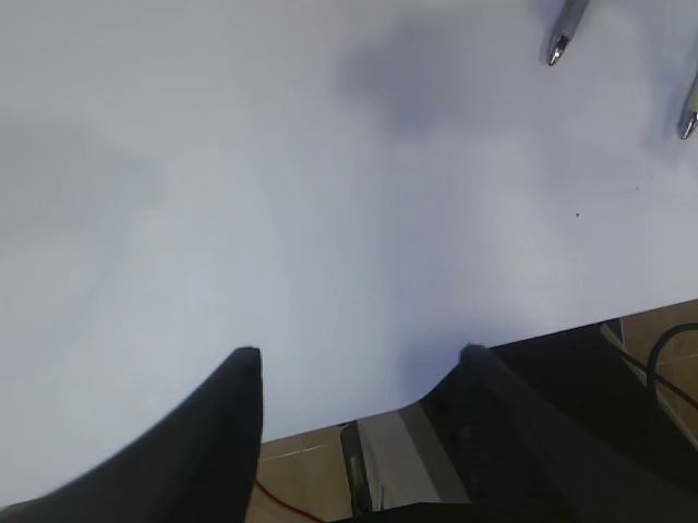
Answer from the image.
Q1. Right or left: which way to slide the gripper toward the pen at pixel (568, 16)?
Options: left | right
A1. right

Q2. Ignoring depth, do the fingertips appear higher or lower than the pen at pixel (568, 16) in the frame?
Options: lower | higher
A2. lower

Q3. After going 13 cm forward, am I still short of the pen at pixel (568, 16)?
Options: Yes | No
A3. Yes

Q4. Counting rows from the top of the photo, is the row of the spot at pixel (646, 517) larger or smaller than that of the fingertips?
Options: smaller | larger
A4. larger

